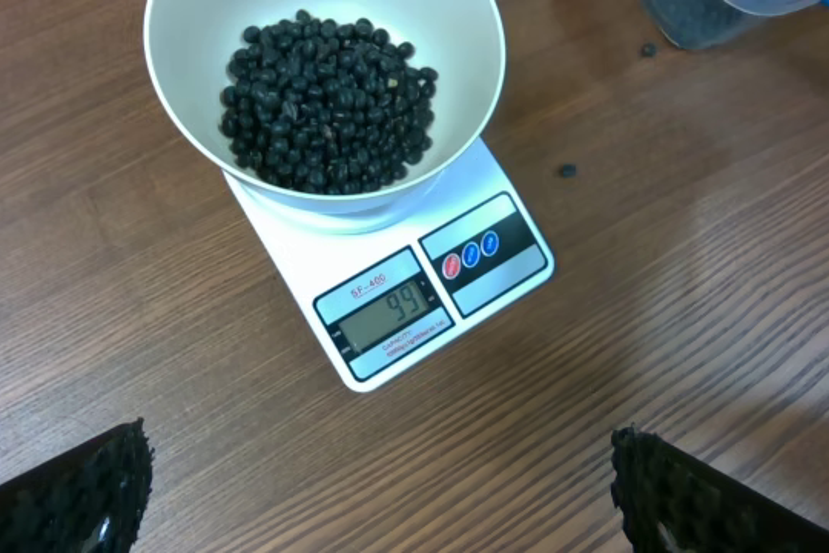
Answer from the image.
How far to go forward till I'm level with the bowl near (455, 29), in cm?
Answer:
23.5 cm from the fingertips.
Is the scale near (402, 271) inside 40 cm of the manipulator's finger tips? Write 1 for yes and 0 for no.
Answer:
1
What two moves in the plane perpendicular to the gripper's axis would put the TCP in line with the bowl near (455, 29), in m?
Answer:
The alignment correction needed for the bowl near (455, 29) in gripper coordinates is 0.034 m right and 0.075 m up.
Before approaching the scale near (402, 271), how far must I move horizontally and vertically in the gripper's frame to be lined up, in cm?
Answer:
It's 0.6 cm right and 5.4 cm down in the gripper's frame.
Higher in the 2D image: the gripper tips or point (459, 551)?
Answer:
In the 2D image, the gripper tips appear higher than point (459, 551).
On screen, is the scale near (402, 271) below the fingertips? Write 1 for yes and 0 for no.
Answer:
0.
